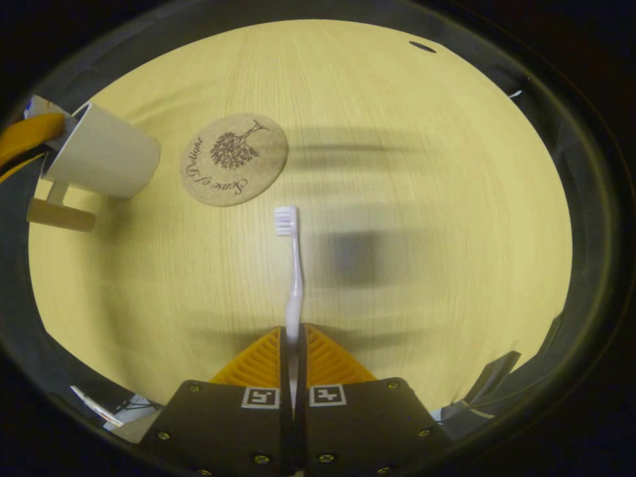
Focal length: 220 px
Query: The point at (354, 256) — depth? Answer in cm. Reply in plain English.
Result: 14.7cm or so.
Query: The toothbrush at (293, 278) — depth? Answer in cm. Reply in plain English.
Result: 14.3cm or so.
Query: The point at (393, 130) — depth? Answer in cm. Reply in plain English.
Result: 15.9cm or so.
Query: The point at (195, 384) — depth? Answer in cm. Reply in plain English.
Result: 5.7cm or so.
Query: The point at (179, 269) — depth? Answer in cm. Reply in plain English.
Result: 14.5cm or so.
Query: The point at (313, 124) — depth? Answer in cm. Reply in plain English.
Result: 15.9cm or so.
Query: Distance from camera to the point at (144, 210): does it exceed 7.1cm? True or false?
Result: True.
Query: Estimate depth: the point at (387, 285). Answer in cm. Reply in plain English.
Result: Estimated at 14.4cm.
